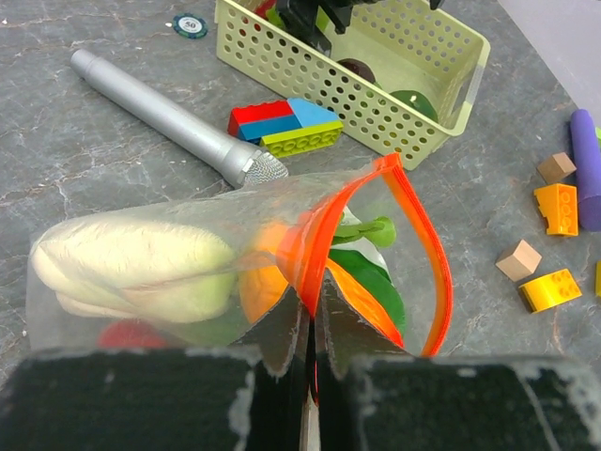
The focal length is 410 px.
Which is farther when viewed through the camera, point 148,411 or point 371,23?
point 371,23

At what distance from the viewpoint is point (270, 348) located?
0.080 m

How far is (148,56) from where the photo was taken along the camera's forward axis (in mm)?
448

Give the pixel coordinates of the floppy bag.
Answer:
(196,221)

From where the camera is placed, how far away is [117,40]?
446mm

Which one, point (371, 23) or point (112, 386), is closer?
point (112, 386)

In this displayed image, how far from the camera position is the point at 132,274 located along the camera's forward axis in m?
0.218

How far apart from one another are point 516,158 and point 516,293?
0.704ft

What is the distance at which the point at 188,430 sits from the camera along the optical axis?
0.099 feet

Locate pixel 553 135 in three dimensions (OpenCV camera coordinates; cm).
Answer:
(39.2, -13.9, 60.8)

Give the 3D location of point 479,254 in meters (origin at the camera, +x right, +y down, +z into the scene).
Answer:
(0.204, 0.033, 0.454)

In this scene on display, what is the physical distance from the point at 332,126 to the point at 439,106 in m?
0.195

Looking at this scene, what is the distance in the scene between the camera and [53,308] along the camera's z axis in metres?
0.300

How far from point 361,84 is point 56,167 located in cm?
29.0

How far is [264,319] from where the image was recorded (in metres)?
0.098

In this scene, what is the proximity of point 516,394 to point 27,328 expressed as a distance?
34.8 cm

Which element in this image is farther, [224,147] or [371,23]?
[371,23]

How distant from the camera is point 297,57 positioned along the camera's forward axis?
1.372 feet
